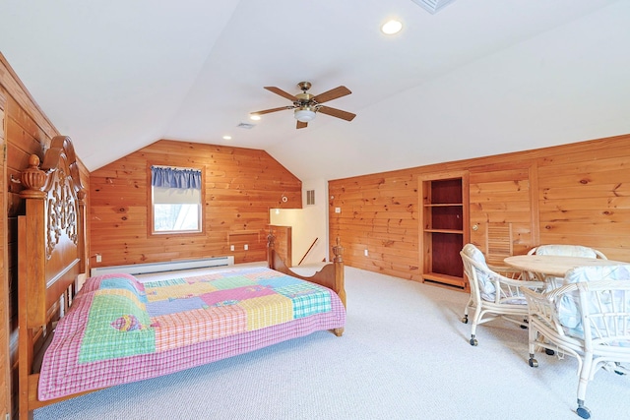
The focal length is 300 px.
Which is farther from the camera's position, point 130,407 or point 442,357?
point 442,357

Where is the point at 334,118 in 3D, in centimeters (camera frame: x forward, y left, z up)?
(490, -32, 151)

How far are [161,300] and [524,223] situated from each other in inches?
174

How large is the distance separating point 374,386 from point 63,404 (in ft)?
6.85

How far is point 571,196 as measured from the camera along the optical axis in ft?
11.7

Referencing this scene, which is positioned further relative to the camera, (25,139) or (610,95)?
(610,95)

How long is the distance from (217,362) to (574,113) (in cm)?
434

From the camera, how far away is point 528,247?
12.9 feet

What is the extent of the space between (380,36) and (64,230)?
2999 millimetres

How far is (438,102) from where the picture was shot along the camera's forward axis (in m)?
3.75

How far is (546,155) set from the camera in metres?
3.77

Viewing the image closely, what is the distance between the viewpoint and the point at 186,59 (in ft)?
7.89

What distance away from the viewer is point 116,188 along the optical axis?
5617 millimetres

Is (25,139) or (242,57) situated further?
(242,57)

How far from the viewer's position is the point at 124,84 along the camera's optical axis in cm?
228

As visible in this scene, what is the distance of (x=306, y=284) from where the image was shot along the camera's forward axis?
3158mm

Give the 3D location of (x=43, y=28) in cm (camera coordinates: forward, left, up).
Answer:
(127, 116, 78)

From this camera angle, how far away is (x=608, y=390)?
6.73ft

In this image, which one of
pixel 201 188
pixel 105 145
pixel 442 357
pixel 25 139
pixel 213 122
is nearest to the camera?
pixel 25 139

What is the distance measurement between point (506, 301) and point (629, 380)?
873 millimetres

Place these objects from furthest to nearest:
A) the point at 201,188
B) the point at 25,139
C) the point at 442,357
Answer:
1. the point at 201,188
2. the point at 442,357
3. the point at 25,139

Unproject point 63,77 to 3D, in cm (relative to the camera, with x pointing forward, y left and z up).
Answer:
(175, 148, 78)

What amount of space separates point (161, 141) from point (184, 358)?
507cm
